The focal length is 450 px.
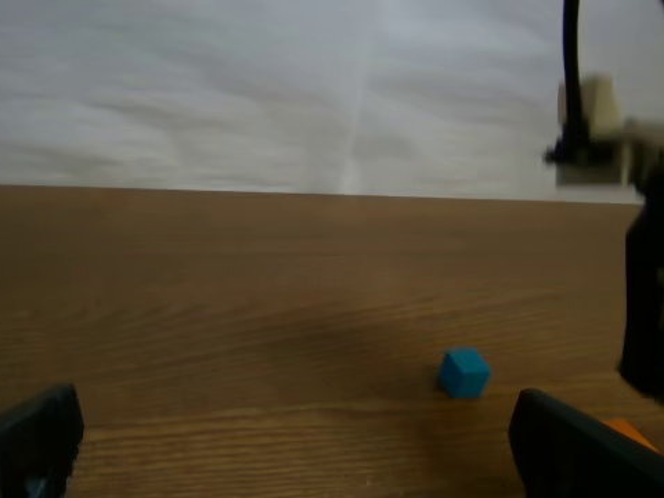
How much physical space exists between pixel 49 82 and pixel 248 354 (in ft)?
1.358

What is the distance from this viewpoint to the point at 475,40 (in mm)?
626

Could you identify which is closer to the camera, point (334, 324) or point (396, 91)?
point (334, 324)

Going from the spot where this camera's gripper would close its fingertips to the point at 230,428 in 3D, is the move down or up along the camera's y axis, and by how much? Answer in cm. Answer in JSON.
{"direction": "down", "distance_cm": 8.4}

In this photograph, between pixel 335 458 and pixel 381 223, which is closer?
pixel 335 458

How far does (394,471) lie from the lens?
11.48 inches

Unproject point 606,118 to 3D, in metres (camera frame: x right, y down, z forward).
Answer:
(0.130, -0.062, 0.224)

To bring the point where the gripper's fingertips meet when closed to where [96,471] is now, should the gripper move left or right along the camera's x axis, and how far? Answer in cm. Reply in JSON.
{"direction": "left", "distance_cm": 13.0}

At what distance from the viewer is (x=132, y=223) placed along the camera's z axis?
50.7 cm

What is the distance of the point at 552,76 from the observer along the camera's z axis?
0.690 metres

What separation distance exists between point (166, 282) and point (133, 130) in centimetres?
24.9

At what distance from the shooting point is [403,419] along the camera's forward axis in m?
0.330

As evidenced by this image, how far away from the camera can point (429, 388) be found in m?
0.365

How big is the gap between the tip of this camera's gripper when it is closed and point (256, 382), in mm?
252

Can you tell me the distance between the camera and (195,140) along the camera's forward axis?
0.586 m

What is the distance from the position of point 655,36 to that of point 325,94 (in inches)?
19.93

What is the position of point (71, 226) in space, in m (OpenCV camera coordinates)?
(-0.292, -0.026, 0.477)

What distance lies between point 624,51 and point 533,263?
375mm

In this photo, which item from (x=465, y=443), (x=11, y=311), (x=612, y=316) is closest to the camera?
(x=465, y=443)

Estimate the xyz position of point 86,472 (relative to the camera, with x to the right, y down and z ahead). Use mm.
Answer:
(-144, 131, 248)

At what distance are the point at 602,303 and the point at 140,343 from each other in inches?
19.57

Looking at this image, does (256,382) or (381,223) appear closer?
(256,382)

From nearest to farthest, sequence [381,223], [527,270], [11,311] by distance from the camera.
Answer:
1. [11,311]
2. [527,270]
3. [381,223]

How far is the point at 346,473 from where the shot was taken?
0.283m

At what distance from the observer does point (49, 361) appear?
0.312 m

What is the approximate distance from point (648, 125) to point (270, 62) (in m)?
0.448

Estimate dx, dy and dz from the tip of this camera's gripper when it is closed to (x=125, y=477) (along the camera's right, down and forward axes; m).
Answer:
(-0.112, 0.098, 0.155)
